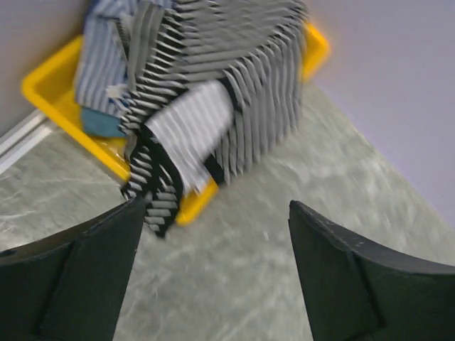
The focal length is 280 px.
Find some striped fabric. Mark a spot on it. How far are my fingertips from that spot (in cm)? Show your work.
Where the fingertips would meet: pixel (215, 205), depth ≈ 14.9 cm
Striped fabric: pixel (242, 45), depth ≈ 30.6 cm
Ahead = object depth − fingertip depth = 30.6 − 14.9 = 15.7 cm
Right of the fingertips ≈ 2.4 cm
Down from the fingertips ≈ -15.7 cm
Total distance = √(ahead² + right² + down²) = √(15.7² + 2.4² + (-15.7)²) = 22.3 cm
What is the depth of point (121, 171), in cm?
32.1
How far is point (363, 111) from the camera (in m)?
0.498
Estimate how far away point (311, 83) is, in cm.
50.5
